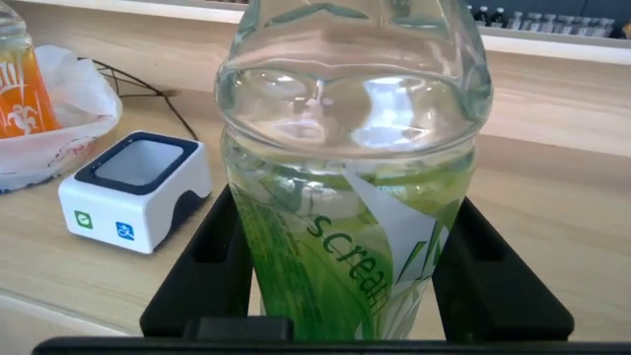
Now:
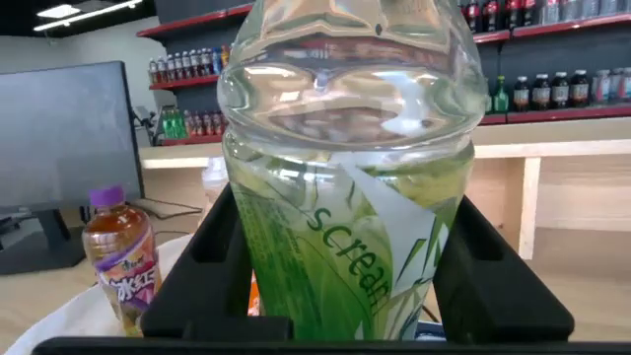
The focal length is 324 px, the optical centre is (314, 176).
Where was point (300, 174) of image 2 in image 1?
moved
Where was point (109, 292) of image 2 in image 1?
out of view
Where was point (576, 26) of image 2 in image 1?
out of view
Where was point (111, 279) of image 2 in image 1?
out of view
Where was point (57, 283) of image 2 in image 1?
out of view
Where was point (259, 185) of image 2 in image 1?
moved
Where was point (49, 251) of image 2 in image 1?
out of view
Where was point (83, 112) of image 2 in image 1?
out of view
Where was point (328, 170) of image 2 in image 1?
moved
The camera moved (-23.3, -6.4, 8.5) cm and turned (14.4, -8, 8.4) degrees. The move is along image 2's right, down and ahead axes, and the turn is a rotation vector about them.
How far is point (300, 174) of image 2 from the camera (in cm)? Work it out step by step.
Match in image 1: it moved, so can't triangulate
Depth ≈ 7.2 cm
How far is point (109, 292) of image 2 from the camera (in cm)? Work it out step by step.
Match in image 1: out of view, so can't triangulate
Depth ≈ 31.4 cm
